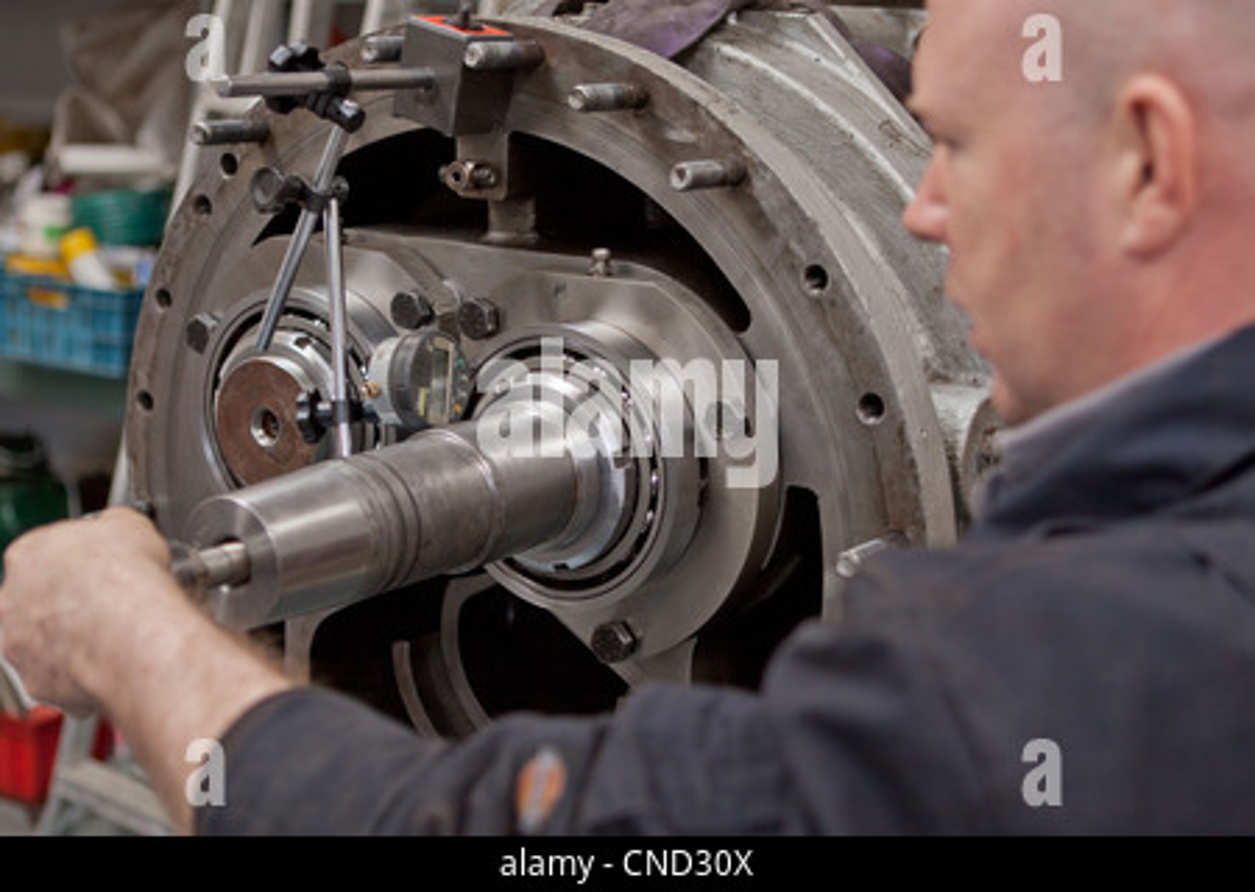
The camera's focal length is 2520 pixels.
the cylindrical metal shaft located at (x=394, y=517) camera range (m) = 1.39
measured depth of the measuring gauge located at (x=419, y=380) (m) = 1.55
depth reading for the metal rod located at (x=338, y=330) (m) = 1.50
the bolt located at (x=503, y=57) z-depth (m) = 1.50
